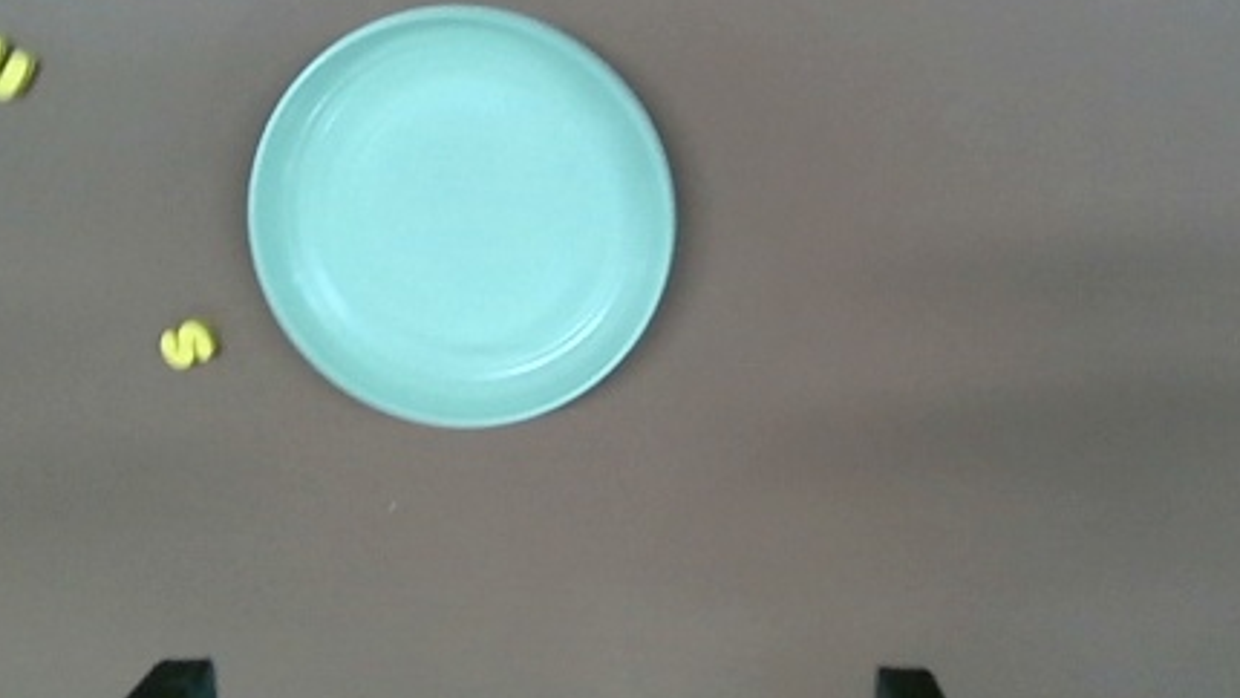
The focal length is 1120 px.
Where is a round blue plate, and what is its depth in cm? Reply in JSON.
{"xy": [459, 180], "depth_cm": 53.6}
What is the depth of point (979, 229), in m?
0.546
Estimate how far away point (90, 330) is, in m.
0.560
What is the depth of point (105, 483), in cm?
58.0
